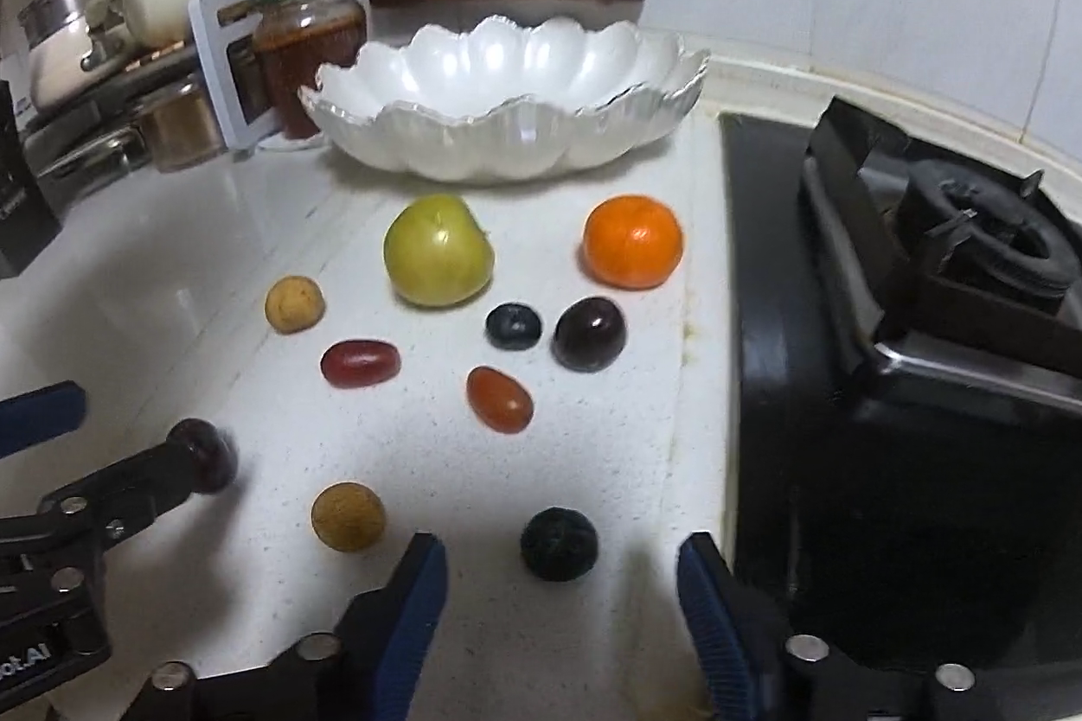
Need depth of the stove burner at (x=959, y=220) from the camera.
17.1 cm
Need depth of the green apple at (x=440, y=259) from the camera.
20.3 cm
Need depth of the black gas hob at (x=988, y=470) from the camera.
16.2 cm
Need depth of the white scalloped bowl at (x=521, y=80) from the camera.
41.2 cm
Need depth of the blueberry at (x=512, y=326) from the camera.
20.7 cm
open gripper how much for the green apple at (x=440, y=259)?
4.2 cm
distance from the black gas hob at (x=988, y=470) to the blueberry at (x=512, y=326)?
20.3 cm
